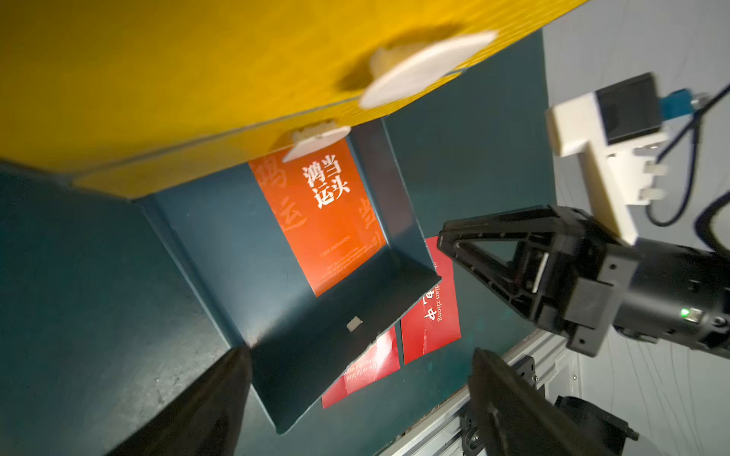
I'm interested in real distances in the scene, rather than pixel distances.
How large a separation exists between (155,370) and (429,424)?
1.027 feet

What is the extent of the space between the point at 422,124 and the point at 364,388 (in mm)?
305

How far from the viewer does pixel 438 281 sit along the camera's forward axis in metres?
0.25

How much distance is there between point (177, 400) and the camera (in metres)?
0.07

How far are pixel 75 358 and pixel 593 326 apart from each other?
1.078 ft

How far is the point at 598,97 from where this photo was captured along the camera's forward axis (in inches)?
6.04

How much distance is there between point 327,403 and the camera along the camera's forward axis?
0.26 metres

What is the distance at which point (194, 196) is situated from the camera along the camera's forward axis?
20.0 cm

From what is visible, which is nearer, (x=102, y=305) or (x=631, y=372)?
(x=102, y=305)

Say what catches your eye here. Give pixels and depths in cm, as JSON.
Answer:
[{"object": "orange postcard", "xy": [324, 220], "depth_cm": 25.8}]

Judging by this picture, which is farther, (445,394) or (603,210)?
(445,394)

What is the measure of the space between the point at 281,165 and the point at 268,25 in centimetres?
19.8

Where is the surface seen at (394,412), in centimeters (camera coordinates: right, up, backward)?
(4.0, -21.4, -30.4)

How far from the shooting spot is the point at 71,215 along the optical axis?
17.0cm

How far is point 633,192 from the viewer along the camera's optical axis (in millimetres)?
146

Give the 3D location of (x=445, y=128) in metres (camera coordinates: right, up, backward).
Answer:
(0.116, 0.120, -0.356)

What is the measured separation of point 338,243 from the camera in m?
0.27

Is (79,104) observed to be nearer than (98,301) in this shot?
Yes
